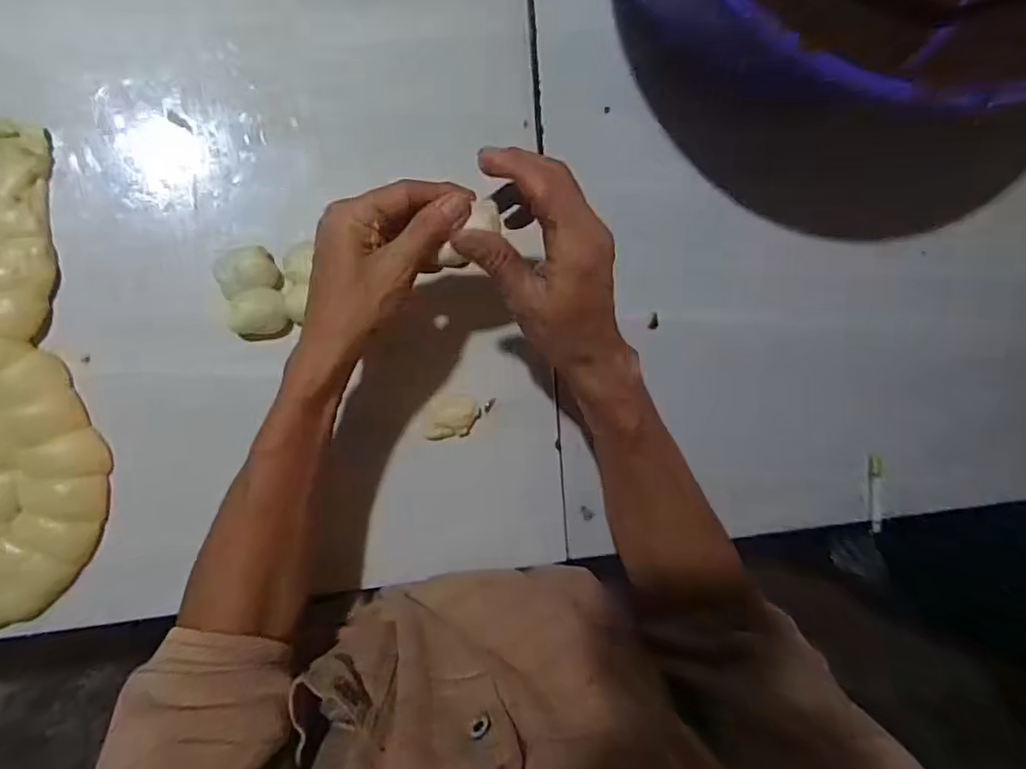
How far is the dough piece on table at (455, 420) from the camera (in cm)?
47.0
